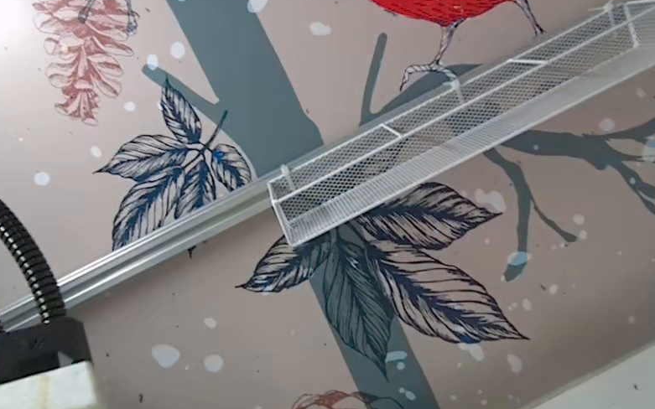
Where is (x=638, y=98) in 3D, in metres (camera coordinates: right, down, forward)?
(0.376, -0.121, 0.730)

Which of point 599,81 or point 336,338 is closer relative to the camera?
point 599,81

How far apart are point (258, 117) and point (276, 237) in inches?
5.42

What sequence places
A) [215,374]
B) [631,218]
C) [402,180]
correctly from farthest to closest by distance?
[631,218]
[215,374]
[402,180]

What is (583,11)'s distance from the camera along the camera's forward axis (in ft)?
2.28

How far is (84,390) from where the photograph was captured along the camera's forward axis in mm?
162

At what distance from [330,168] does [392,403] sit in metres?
0.31

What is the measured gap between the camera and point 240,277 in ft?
2.27

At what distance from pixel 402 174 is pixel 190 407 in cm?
38.6

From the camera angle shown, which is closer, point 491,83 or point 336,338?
point 491,83

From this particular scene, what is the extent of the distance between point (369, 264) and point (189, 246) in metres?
0.22

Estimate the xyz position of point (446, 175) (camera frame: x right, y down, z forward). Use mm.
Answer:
(143, -33, 710)

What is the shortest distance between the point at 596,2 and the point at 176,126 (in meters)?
0.51

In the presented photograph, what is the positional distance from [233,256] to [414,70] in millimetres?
299

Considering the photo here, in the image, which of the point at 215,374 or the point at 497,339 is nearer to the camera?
the point at 215,374

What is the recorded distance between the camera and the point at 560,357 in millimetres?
780

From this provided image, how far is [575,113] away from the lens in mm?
721

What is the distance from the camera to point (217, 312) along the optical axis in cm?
69.5

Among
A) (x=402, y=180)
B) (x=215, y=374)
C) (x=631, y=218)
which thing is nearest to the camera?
(x=402, y=180)

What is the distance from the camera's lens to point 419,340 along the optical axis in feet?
2.44

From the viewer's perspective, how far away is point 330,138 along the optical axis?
67.7cm

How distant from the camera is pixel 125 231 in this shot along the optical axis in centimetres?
65.8

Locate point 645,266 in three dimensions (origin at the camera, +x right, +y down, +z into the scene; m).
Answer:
(0.407, 0.075, 0.774)
